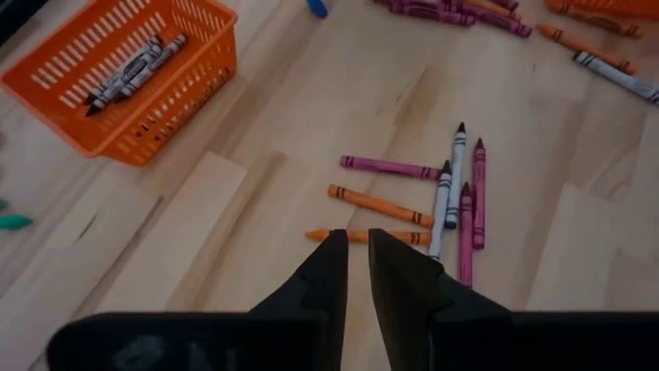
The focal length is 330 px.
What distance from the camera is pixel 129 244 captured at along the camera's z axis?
0.842 feet

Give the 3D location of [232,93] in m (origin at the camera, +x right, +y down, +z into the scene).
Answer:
(-0.090, -0.086, 0.301)

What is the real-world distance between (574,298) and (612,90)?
0.19 m

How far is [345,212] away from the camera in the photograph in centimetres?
26.0

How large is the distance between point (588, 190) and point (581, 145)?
39 mm

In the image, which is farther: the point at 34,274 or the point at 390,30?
the point at 390,30

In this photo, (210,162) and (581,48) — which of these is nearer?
(210,162)

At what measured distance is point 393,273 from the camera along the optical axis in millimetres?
78

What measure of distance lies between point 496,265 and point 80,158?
0.35 metres

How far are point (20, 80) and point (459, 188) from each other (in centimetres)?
34.6

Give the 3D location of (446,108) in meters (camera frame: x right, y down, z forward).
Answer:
(0.099, -0.069, 0.288)

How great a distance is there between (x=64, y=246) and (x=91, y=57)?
0.525 ft

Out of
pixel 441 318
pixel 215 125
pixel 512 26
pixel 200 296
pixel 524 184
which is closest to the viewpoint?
pixel 441 318

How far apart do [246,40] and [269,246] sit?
0.662ft

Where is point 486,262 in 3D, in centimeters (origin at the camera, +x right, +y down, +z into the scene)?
(11.4, 5.4, 24.4)

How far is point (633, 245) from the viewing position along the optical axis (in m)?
0.24

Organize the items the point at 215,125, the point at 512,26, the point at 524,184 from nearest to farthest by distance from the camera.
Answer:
the point at 524,184, the point at 215,125, the point at 512,26

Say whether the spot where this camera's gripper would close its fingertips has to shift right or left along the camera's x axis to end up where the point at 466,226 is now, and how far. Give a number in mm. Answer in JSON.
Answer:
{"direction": "right", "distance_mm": 91}

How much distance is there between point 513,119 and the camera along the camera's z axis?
0.28m

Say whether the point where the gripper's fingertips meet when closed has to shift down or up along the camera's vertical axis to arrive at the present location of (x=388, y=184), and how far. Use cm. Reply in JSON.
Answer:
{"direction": "up", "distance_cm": 2.2}

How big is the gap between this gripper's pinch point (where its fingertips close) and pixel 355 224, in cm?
14.8

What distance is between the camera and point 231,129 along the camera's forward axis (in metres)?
0.29

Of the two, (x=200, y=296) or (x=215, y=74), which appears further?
(x=215, y=74)

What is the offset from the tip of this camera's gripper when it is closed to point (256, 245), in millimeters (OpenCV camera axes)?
(-67, 24, 144)

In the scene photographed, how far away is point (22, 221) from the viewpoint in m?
0.26

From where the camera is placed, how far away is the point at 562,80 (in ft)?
0.96

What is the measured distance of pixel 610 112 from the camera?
0.28m
